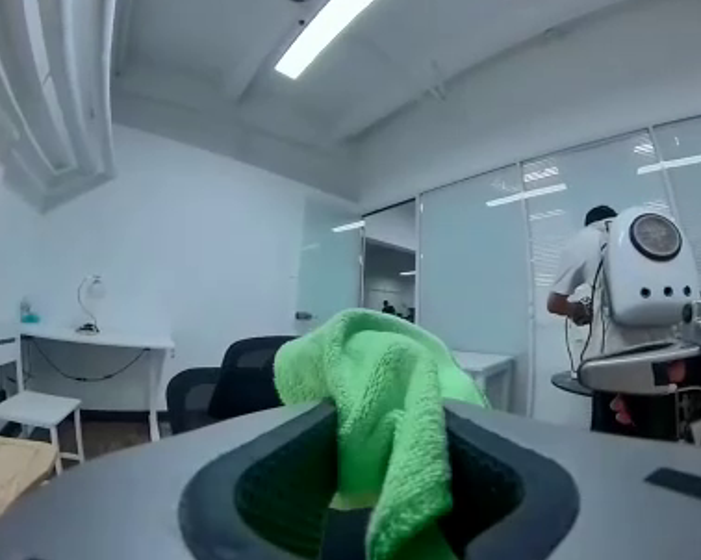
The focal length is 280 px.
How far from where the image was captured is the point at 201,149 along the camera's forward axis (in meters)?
2.57

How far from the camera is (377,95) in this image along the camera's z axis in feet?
9.54

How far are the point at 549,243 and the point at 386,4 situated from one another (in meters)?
2.49

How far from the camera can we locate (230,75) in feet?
8.25

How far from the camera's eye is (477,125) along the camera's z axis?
248.9 centimetres

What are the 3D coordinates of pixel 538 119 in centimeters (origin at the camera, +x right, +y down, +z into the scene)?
(169.2, -147.1, 199.8)

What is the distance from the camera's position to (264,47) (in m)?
2.16

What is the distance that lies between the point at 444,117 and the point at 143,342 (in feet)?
11.81

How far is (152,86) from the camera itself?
224.5 centimetres

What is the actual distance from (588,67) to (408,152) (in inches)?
84.54

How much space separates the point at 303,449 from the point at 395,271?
11.401 ft

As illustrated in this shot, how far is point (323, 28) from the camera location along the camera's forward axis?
152.4cm

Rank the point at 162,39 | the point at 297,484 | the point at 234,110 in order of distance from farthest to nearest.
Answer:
the point at 234,110, the point at 162,39, the point at 297,484

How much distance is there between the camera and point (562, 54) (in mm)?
1729

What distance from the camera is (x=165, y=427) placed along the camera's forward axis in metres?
2.09

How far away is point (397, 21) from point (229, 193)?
91.50 inches

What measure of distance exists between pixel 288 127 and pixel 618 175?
350.7cm

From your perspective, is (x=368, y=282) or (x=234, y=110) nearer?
(x=234, y=110)

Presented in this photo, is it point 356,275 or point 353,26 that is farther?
point 356,275

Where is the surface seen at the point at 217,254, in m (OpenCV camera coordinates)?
(-1.287, -0.233, 2.624)

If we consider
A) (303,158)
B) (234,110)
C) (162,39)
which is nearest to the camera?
(162,39)

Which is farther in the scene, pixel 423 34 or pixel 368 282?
pixel 368 282

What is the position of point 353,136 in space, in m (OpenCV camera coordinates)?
(0.010, -2.131, 3.876)
